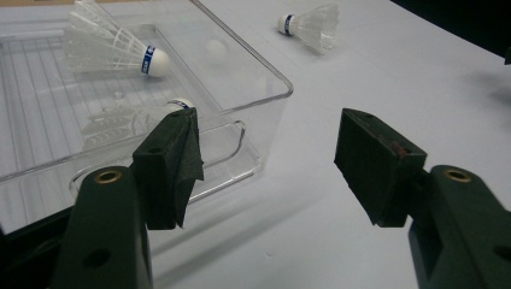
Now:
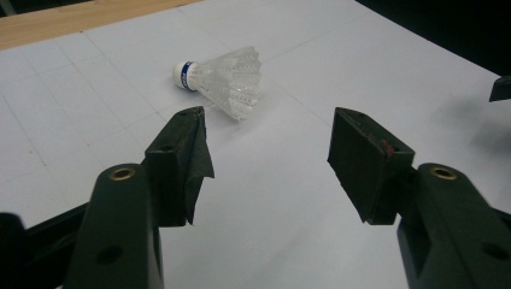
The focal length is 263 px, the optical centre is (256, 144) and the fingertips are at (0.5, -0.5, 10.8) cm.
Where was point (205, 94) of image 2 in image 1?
[301, 34]
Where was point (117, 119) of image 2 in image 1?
[243, 40]
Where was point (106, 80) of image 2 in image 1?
[233, 21]
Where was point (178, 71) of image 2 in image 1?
[283, 20]
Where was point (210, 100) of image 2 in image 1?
[303, 40]
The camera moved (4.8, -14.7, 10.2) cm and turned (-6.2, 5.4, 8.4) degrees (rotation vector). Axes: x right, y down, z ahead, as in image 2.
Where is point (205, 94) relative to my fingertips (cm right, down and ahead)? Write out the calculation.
In image 1: (301, 34)
Lens distortion: small
Corrected for the turn = (301, 34) rotated by (6.2, -5.4, -8.4) degrees = (258, -4)
Parallax in y = -4 - 94 = -98 px
Pixels from centre = -4 - 144 = -148 px
Depth = (focal length * move down - pixels from centre * move ahead) / parallax = (263 * (-14.7) - (-148) * 10.2) / (-98) = (-3866.1 - (-1509.6)) / (-98) = -2356.5 / (-98) = 24.0 cm
Right of the camera = (x - centre x) * depth / focal length = (205 - 256) * 24.0 / 263 = -4.7 cm
Down from the camera = (y - centre y) * depth / focal length = (94 - 144) * 24.0 / 263 = -4.6 cm
Offset = (right, down, depth) - fingertips = (-4.7, -4.6, 24.0) - (0.5, -0.5, 10.8) = (-5.2, -4.1, 13.2) cm
Would closing now pinch that exact spot? no
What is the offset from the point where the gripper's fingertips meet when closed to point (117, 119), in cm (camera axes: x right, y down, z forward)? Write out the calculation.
In image 1: (243, 40)
Lens distortion: small
Corrected for the turn = (243, 40) rotated by (6.2, -5.4, -8.4) degrees = (198, 9)
Parallax in y = 9 - 119 = -110 px
Pixels from centre = 9 - 144 = -135 px
Depth = (focal length * move down - pixels from centre * move ahead) / parallax = (263 * (-14.7) - (-135) * 10.2) / (-110) = (-3866.1 - (-1377)) / (-110) = -2489.1 / (-110) = 22.6 cm
Right of the camera = (x - centre x) * depth / focal length = (117 - 256) * 22.6 / 263 = -11.9 cm
Down from the camera = (y - centre y) * depth / focal length = (119 - 144) * 22.6 / 263 = -2.1 cm
Offset = (right, down, depth) - fingertips = (-11.9, -2.1, 22.6) - (0.5, -0.5, 10.8) = (-12.4, -1.6, 11.8) cm
Would closing now pinch that exact spot? no
